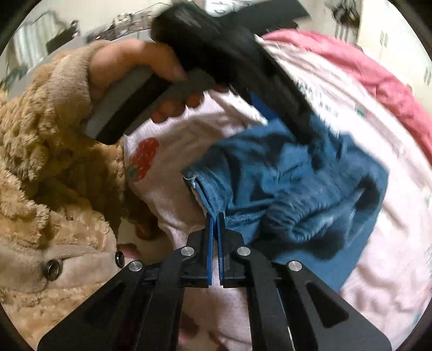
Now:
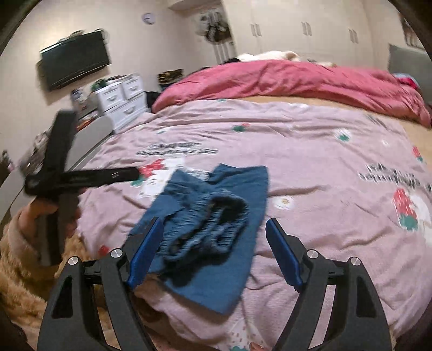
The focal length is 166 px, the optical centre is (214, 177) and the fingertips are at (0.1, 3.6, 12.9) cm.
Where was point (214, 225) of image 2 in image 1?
[348, 208]
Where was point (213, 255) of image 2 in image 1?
[325, 244]
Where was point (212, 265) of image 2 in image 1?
[313, 257]
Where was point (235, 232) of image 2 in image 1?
[356, 228]
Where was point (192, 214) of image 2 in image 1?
[335, 182]
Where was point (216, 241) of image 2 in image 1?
[347, 231]
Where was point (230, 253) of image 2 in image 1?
[338, 251]
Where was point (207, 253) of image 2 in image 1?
[324, 239]
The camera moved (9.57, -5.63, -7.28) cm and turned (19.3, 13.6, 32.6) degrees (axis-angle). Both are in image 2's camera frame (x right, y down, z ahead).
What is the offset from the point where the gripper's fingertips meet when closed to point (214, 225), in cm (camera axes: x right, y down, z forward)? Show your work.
Match in image 1: (348, 208)
Lens distortion: too large to triangulate
Depth by eye ~ 20.4 cm
Right of the camera ~ 0.0 cm
Down from the camera ~ 6.1 cm
From the fingertips = (right, down, depth) - fingertips = (0.0, 6.1, 20.4) - (0.1, 3.6, 12.9) = (-0.1, 2.5, 7.5) cm
Would the fingertips close on that exact spot? no
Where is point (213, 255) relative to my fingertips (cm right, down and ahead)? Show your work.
Match in image 1: (325, 244)
Lens distortion: too large to triangulate
Depth by eye ~ 19.2 cm
Right of the camera ~ -0.2 cm
Down from the camera ~ 9.7 cm
From the fingertips = (right, down, depth) - fingertips = (-0.2, 9.7, 19.2) - (0.1, 3.6, 12.9) = (-0.3, 6.1, 6.3) cm
Would the fingertips close on that exact spot? no
